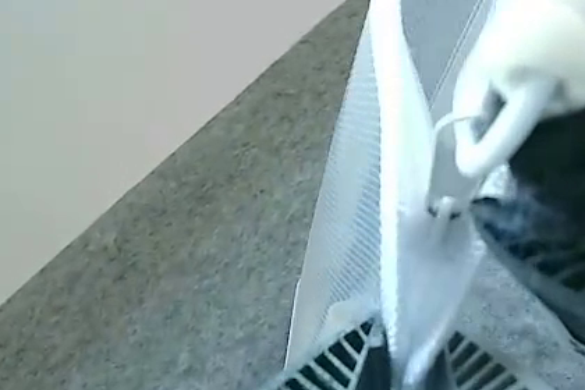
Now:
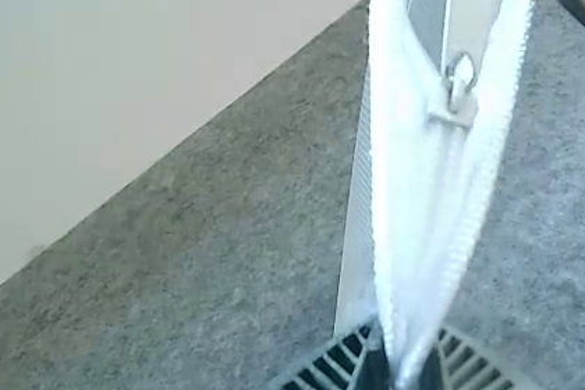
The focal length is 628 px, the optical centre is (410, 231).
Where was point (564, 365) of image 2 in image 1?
out of view
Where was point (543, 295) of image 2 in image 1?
hidden
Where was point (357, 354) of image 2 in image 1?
on the gripper
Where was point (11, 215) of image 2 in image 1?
out of view
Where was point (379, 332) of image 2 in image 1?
on the gripper
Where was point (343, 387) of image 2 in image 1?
on the gripper
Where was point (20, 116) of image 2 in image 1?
out of view
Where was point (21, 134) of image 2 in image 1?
out of view
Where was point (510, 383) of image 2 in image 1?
on the gripper
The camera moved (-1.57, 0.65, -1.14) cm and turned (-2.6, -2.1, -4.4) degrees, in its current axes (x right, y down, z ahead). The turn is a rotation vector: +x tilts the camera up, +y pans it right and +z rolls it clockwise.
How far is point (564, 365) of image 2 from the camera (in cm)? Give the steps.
In image 1: out of view, so can't triangulate
Depth by eye ≈ 27.7 cm
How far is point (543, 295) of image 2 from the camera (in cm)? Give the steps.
In image 1: hidden, so can't triangulate
Depth by eye ≈ 30.1 cm
